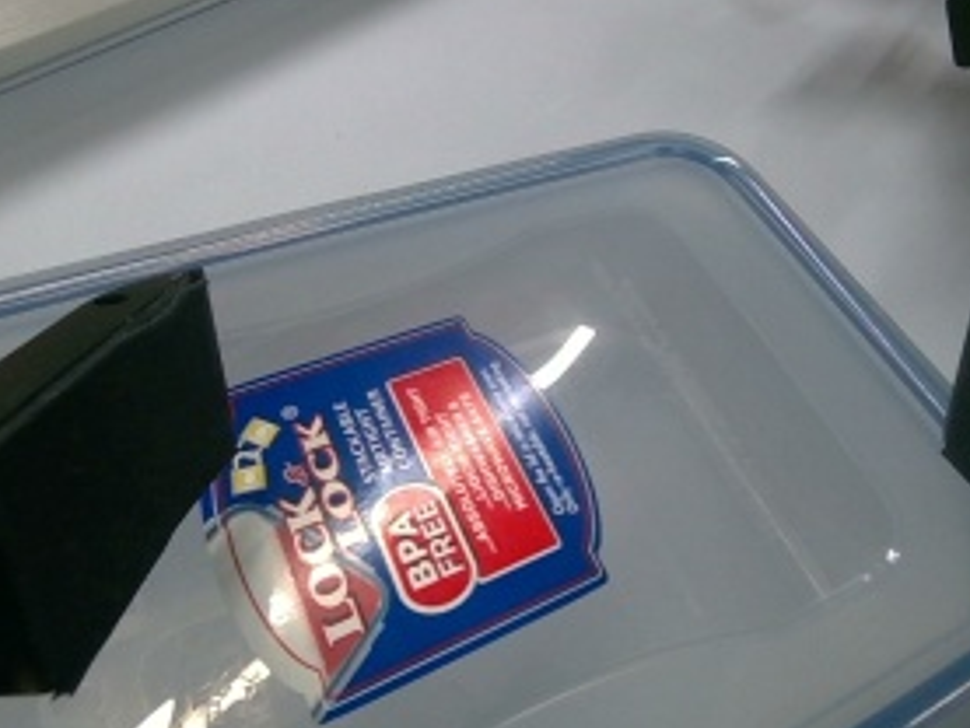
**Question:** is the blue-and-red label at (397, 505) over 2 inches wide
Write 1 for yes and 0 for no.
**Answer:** 1

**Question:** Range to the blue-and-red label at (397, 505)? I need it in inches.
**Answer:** 7.3 inches

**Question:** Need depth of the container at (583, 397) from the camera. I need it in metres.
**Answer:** 0.211 metres

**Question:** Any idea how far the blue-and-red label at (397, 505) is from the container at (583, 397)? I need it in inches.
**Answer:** 2.3 inches

